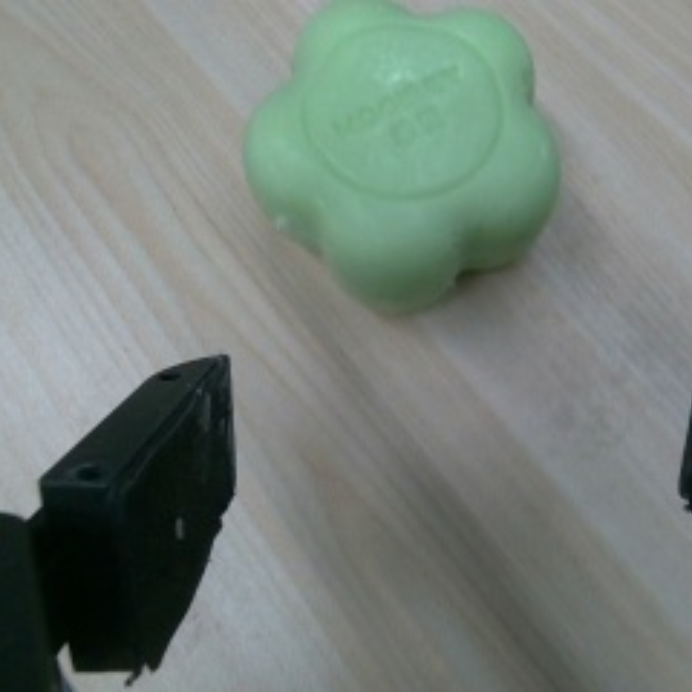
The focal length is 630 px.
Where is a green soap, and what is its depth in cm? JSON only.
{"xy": [405, 154], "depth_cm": 11.8}
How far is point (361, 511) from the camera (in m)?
0.141
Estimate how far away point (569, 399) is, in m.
0.146
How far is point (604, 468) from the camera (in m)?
0.143
